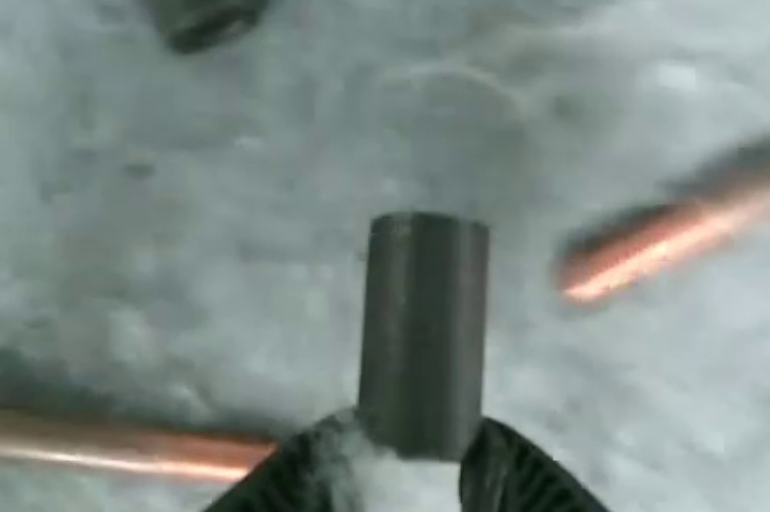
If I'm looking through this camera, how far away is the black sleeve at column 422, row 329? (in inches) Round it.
4 inches
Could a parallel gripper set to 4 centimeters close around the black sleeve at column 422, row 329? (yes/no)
Yes
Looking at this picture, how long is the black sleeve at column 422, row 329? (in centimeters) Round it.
3 centimeters
